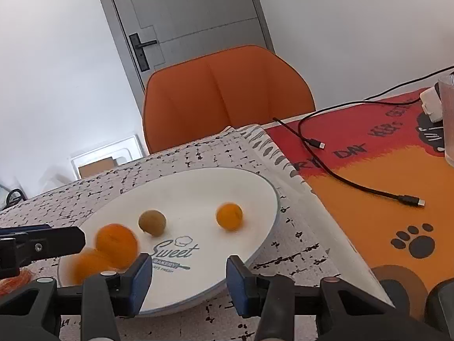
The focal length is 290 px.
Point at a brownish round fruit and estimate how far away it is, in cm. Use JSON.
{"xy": [151, 221], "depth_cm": 29.2}
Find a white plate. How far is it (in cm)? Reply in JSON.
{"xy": [193, 249], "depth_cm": 26.6}
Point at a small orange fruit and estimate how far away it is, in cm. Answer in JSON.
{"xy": [90, 261], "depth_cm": 23.2}
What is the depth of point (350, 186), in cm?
28.5
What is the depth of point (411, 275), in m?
0.162
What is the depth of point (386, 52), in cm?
65.2
